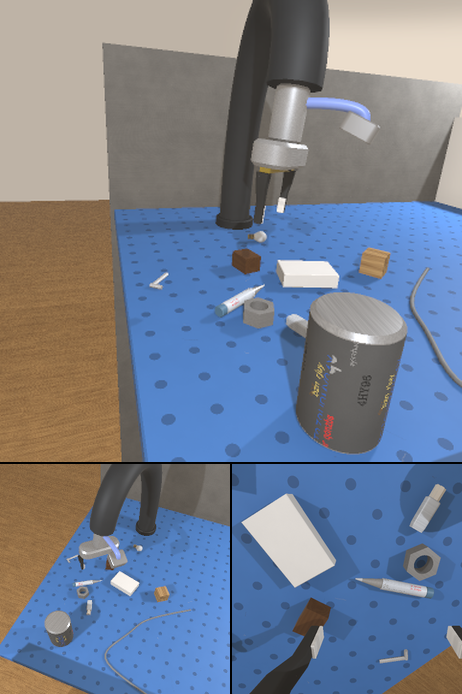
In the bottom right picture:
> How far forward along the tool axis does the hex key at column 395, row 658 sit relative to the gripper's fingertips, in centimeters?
approximately 13.1 centimeters
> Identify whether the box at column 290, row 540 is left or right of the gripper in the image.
left
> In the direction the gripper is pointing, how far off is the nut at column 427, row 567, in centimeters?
approximately 11.6 centimeters
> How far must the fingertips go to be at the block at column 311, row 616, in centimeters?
approximately 13.3 centimeters
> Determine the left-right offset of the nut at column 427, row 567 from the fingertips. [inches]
right: 2.5 inches
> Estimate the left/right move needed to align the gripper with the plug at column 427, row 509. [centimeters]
right: 5.3 centimeters
